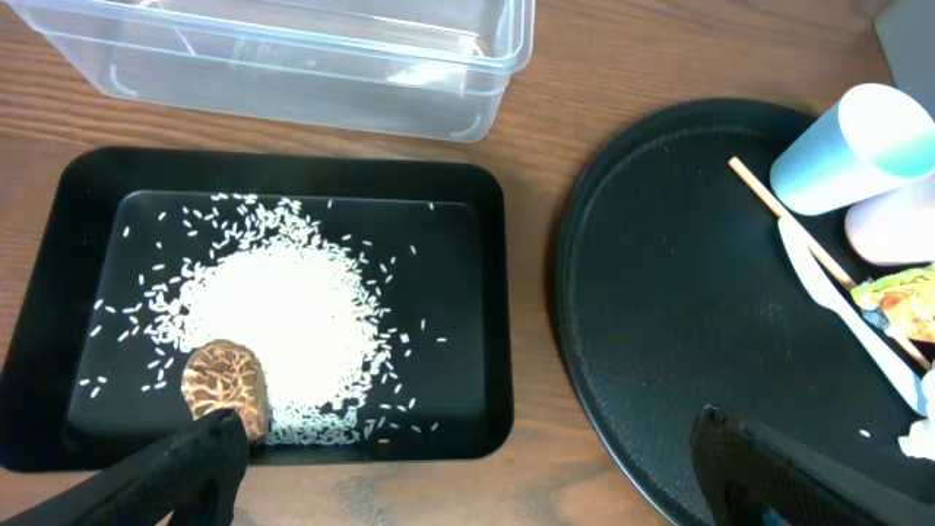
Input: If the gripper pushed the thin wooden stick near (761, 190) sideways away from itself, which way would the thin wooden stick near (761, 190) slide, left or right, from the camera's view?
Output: right
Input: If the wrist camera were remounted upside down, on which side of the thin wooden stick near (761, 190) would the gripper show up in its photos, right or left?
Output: right
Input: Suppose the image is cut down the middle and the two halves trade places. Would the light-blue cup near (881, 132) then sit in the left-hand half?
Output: yes
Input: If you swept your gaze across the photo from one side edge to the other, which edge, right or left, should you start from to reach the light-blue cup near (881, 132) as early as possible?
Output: right
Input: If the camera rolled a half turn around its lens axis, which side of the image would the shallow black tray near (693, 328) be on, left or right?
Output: left
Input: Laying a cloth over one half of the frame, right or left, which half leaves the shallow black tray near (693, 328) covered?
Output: right
